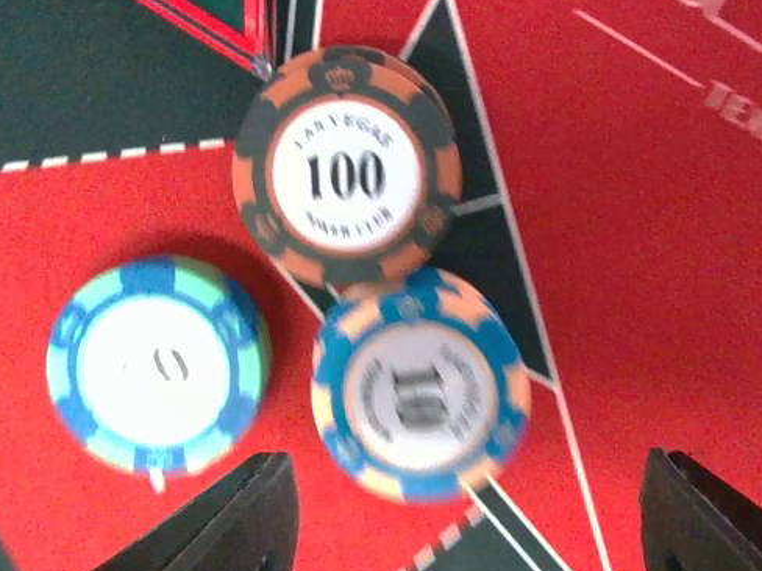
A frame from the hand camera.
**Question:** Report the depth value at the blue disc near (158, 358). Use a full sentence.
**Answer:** In camera coordinates, the blue disc near (158, 358) has a depth of 112 mm.

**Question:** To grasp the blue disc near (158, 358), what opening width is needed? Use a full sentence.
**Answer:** A grasp on the blue disc near (158, 358) requires a jaw opening of about 40 mm.

